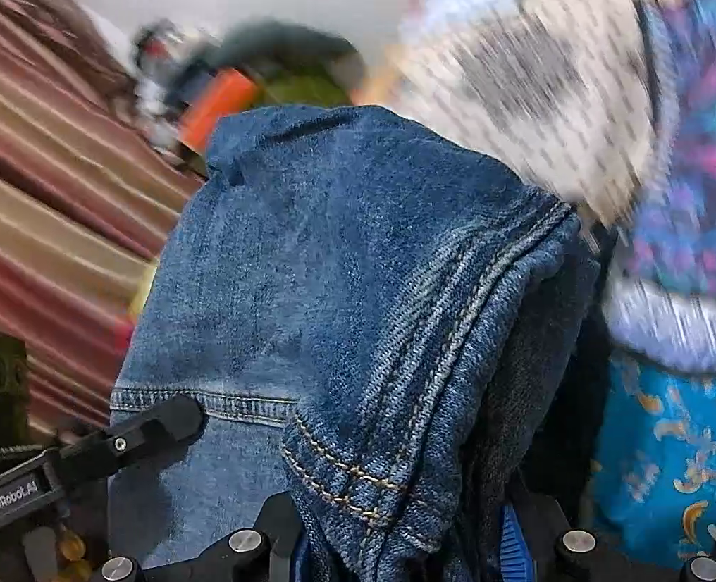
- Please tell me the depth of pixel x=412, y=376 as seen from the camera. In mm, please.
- about 80mm
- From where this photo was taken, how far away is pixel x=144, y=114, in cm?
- about 143.6cm
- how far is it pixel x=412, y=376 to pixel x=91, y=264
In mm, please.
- about 1592mm
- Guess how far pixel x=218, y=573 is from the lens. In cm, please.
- about 6.2cm
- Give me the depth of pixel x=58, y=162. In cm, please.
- about 129.3cm
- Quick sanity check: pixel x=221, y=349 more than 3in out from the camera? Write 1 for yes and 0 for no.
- 1
